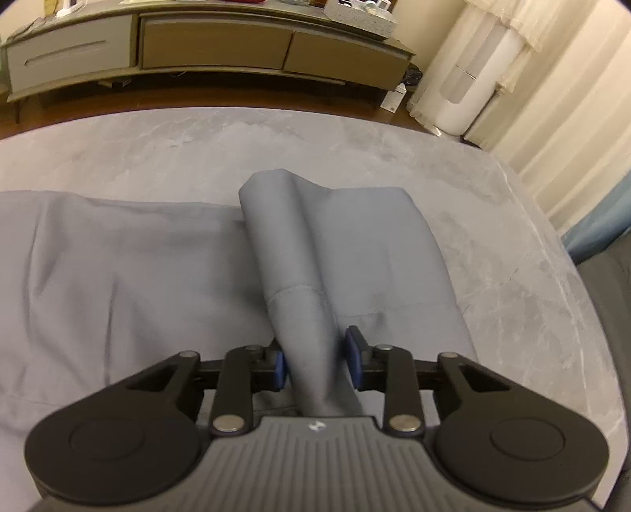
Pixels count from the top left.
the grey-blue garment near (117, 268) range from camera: 16.9 cm.
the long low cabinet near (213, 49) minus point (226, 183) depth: 63.5 cm.
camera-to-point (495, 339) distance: 24.2 cm.
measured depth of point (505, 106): 133.7 cm.
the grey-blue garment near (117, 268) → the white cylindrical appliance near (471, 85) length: 172.7 cm.
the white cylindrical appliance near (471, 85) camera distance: 124.7 cm.
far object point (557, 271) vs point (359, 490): Point (557, 271).
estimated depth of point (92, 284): 15.6 cm.
